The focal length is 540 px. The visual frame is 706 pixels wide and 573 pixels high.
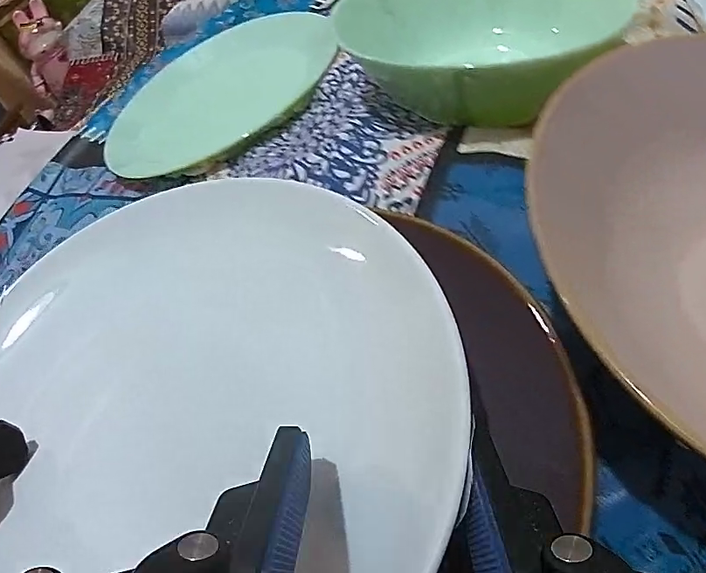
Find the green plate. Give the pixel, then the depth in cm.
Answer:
(218,96), 36.1 cm

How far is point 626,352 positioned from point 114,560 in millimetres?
144

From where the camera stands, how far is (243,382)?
0.152 meters

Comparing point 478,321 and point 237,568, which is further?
point 478,321

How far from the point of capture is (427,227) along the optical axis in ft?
0.550

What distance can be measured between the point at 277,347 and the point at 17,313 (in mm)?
116

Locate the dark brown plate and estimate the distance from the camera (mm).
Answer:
(522, 383), 125 mm

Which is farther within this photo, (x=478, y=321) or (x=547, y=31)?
(x=547, y=31)

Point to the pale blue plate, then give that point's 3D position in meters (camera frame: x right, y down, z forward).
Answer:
[182,363], at (-0.054, 0.024, 0.163)

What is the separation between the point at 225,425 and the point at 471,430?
0.232 ft

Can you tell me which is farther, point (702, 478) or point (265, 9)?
point (265, 9)

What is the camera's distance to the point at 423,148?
0.214 m

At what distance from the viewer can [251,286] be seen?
166 millimetres

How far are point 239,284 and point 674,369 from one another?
0.428 feet

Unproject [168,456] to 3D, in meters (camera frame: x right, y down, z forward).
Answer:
(-0.055, 0.049, 0.146)

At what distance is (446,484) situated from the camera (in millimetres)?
106

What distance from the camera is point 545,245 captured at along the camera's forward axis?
0.364 ft

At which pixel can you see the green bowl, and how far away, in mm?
[480,33], 273 mm

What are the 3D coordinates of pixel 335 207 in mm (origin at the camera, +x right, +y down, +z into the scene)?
(-5, -23, 157)

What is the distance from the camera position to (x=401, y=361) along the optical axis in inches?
5.15

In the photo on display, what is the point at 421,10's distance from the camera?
10.70 inches
